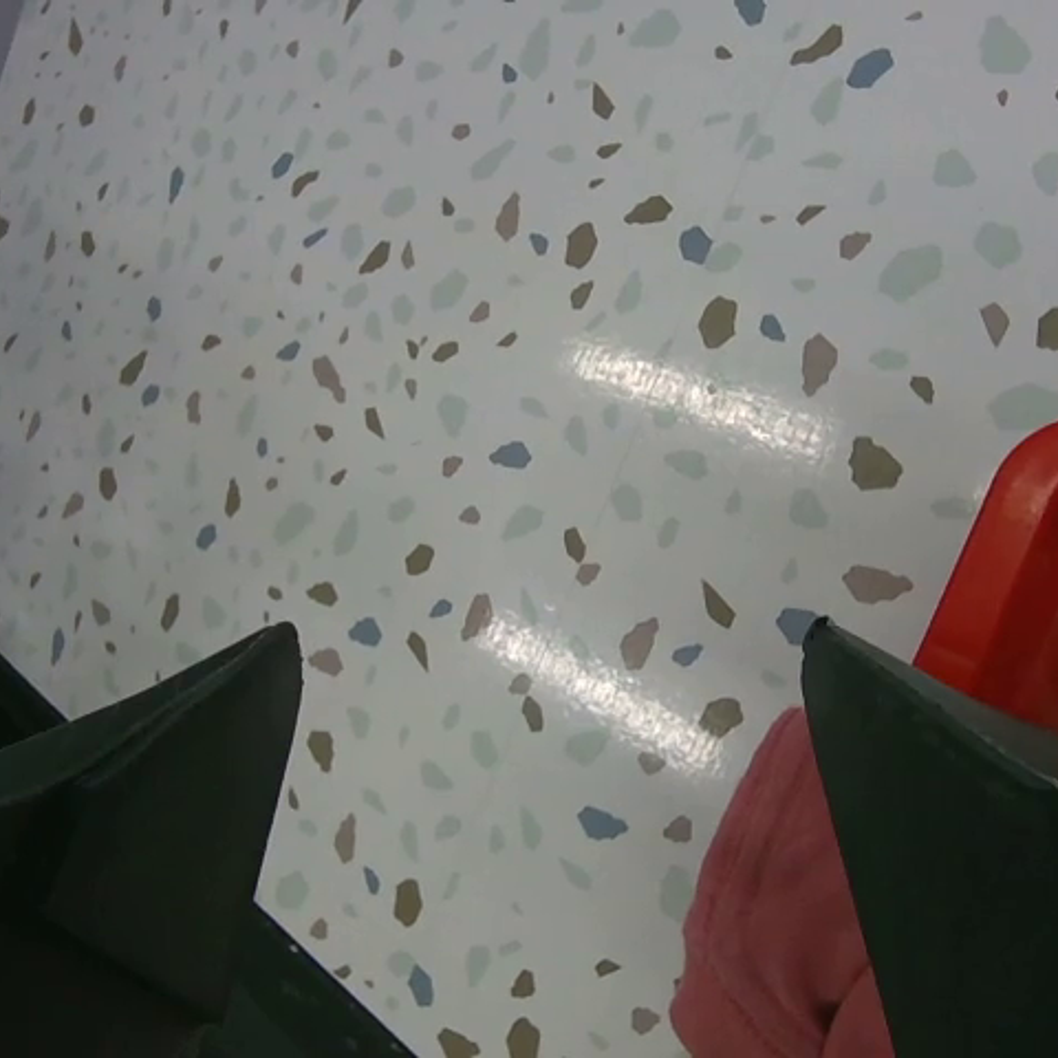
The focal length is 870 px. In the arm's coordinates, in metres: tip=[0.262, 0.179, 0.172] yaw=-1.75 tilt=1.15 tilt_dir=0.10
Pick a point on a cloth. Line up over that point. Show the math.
Cloth: pixel (776, 979)
Going straight down, the gripper lands at: (803, 679)
Gap right in the image ~ 0.015 m (as if seen from straight overhead; perspective puts the point's pixel left of the landing spot)
Gap up in the image ~ -0.068 m
Image right, in the arm's axes = (cos(yaw), sin(yaw)) = (cos(-1.75), sin(-1.75)) = (-0.178, -0.984)
Image up, in the arm's axes = (-sin(yaw), cos(yaw)) = (0.984, -0.178)
Move = gap right * image right + gap up * image up = 0.015 * (-0.178, -0.984) + (-0.068) * (0.984, -0.178) = (-0.070, -0.003) m
New position = tip + move = (0.262, 0.179) + (-0.070, -0.003) = (0.192, 0.176) m
Length of the move = sqrt((-0.070)**2 + (-0.003)**2) = 0.070 m
Already lined up (within 0.02 m)? 0.070 >= 0.02, so no
